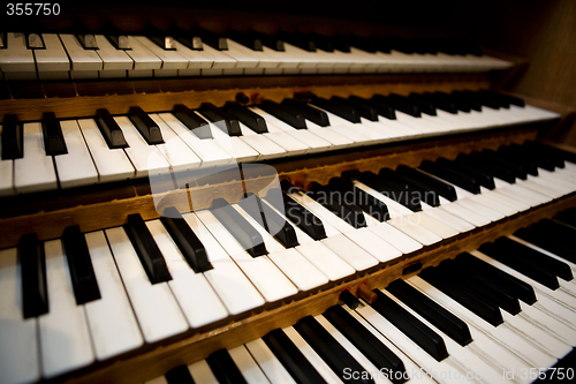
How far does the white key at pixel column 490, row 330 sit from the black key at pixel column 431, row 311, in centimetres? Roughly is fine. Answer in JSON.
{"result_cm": 4}
